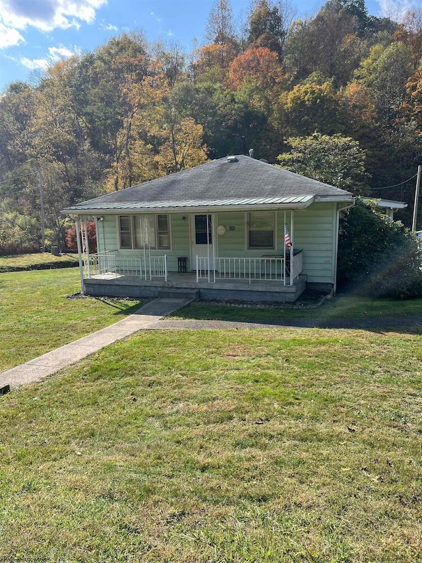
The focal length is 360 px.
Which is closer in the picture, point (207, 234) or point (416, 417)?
point (416, 417)

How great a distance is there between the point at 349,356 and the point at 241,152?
29851 millimetres

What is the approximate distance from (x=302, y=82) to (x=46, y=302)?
106 feet

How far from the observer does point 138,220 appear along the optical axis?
41.0 feet

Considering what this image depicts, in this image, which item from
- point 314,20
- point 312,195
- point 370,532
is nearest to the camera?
point 370,532

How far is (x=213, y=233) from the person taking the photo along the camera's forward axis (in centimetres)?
1145

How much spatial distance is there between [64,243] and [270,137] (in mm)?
19683

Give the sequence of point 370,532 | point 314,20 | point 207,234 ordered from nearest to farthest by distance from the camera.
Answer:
1. point 370,532
2. point 207,234
3. point 314,20

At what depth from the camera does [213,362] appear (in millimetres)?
5488

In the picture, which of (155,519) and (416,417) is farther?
(416,417)

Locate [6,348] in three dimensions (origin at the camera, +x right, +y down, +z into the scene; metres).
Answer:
(-3.74, 1.23, 6.56)

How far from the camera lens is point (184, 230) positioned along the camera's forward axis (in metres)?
12.1

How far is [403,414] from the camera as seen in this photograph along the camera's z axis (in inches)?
154

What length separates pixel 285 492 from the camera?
109 inches

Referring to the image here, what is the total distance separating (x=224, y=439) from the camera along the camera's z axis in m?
3.51

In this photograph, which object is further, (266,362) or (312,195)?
(312,195)

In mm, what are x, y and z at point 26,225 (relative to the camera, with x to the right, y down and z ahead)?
(-14476, -4402, 28188)

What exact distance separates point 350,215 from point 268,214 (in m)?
2.87

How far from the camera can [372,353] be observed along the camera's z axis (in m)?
5.72

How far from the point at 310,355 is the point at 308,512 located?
3.22m

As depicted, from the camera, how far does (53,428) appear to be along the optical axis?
3.84m

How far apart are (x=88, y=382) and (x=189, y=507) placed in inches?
110

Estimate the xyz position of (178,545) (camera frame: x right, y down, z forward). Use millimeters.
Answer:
(-212, 1717, 2336)
